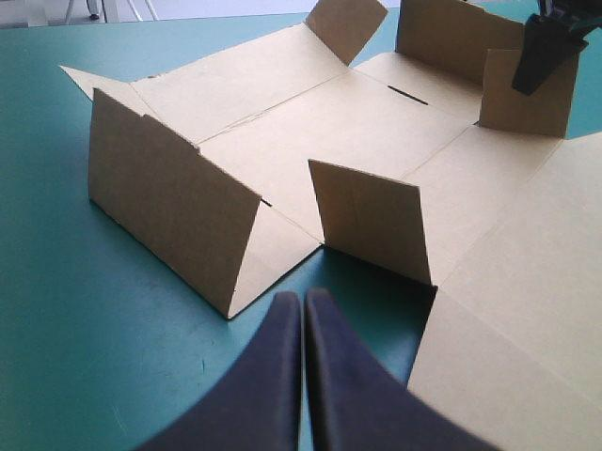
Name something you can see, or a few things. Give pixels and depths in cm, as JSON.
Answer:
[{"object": "lid panel", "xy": [527, 311], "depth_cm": 34.4}]

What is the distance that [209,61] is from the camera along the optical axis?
0.584 meters

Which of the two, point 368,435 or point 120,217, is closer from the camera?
point 368,435

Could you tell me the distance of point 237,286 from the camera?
34.2 centimetres

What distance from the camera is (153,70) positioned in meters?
0.588

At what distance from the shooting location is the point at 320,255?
14.66 inches

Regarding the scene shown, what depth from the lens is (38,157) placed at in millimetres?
440

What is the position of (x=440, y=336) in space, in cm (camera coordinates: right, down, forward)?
(9.9, 9.3, 32.2)

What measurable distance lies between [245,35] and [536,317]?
1.784 feet

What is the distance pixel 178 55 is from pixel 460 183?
0.402 meters

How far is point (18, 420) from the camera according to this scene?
0.862ft

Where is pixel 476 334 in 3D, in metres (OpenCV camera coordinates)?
(0.125, 0.092, 0.326)

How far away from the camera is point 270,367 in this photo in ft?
0.266

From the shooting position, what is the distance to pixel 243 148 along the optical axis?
1.559ft

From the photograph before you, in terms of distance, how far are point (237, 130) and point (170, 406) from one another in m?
0.300

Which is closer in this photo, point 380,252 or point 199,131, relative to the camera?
point 380,252

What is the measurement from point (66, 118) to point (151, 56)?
168 mm

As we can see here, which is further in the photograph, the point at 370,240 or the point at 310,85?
the point at 310,85
